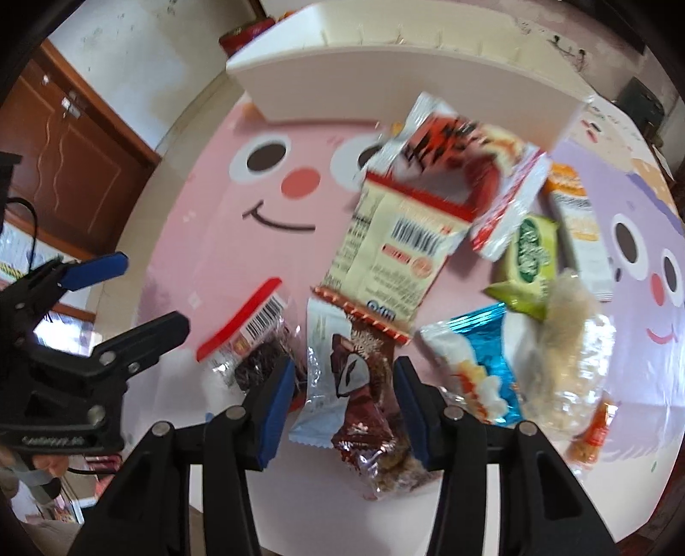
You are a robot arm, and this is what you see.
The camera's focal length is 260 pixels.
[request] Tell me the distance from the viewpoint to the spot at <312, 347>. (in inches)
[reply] 5.3 inches.
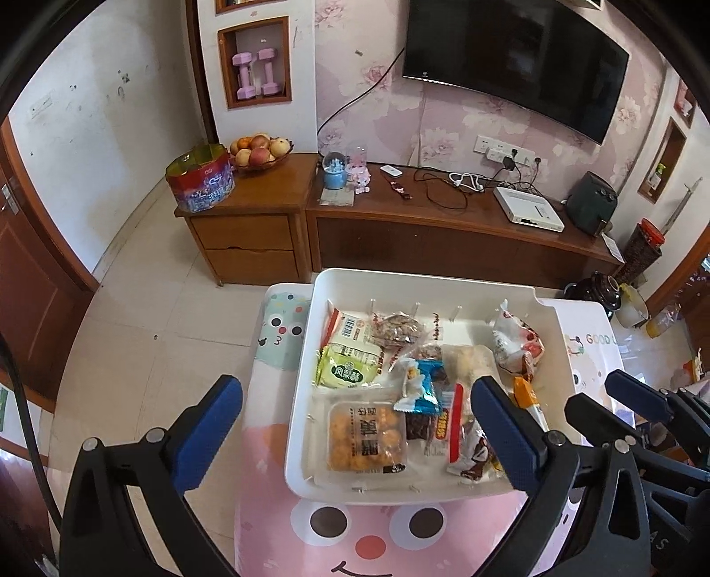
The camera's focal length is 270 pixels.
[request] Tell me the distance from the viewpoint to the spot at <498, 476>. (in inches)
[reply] 9.6 inches.
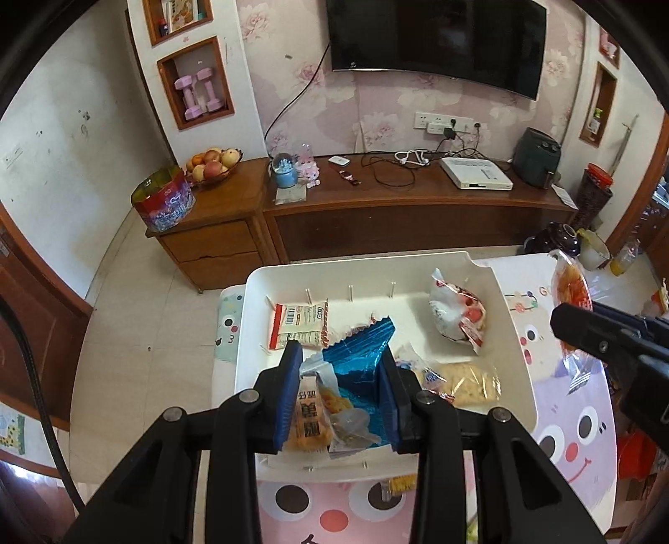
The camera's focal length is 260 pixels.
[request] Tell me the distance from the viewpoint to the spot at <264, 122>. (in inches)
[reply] 39.9 inches.
